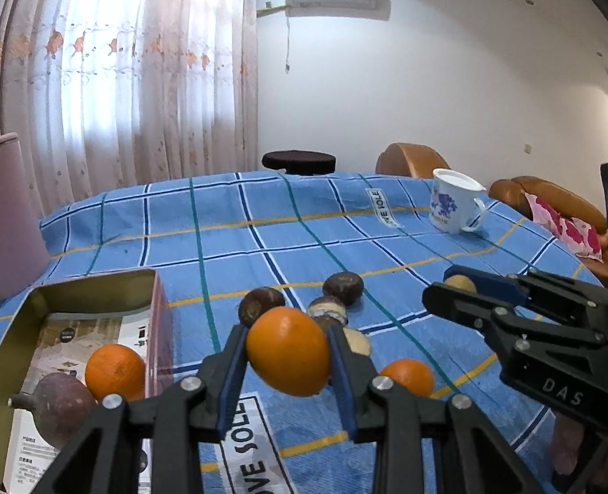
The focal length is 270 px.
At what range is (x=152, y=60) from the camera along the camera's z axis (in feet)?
3.160

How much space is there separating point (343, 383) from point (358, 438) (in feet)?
0.067

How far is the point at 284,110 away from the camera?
7.712ft

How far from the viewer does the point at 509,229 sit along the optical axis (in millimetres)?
396

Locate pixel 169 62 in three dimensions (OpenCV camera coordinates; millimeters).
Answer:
(-714, -1042, 1087)

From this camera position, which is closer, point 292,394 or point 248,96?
point 292,394

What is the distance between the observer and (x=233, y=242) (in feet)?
1.140

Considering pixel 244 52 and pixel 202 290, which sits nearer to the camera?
pixel 202 290

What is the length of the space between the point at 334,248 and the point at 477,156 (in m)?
2.748

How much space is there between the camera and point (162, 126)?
3.855 ft

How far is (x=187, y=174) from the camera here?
5.044ft

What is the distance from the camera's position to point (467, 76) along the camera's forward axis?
1889mm

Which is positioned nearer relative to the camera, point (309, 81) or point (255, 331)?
point (255, 331)

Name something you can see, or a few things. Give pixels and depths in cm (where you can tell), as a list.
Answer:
- pink tin box (159, 316): 16.7 cm
- purple-brown fruit (56, 408)

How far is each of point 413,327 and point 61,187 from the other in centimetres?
114.1

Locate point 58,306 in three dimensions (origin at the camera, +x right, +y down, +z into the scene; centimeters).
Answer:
(-24.1, 5.4, 17.6)

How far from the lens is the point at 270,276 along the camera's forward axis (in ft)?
0.922

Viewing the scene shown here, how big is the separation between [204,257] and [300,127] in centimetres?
240.8
